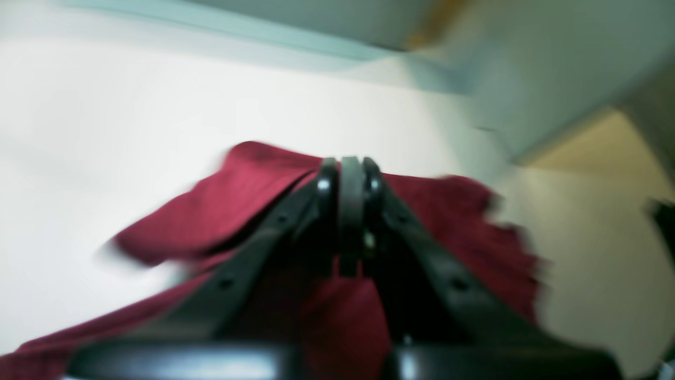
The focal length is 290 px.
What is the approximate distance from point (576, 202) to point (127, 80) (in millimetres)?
835

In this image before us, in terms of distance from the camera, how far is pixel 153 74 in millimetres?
386

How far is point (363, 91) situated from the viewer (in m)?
0.535

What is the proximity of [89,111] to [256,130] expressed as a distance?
0.186 metres

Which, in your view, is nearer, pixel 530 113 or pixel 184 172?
pixel 184 172

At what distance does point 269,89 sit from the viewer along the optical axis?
0.448 metres

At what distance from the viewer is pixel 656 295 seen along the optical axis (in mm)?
539

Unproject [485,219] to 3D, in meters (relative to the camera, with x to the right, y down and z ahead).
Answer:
(0.237, 0.044, 0.475)

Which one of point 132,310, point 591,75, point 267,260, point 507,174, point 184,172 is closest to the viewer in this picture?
point 267,260

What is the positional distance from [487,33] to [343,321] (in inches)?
23.78

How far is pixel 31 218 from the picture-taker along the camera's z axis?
0.253 meters

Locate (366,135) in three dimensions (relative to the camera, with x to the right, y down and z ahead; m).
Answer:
(0.038, -0.095, 0.474)

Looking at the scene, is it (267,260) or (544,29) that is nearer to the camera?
(267,260)

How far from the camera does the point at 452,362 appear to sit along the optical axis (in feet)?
0.129

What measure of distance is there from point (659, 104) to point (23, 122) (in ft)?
5.608

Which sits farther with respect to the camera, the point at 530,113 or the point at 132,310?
the point at 530,113

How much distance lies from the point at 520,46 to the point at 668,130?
1.015m

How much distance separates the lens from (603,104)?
437mm

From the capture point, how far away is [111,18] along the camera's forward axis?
0.408 metres

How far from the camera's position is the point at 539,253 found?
19.08 inches

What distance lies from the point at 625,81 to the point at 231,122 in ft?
1.871

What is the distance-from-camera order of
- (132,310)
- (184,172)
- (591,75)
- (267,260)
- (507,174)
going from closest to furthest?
(267,260) → (132,310) → (184,172) → (591,75) → (507,174)

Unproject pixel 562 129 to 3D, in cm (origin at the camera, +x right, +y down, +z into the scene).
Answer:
(37.8, -11.0, 48.8)
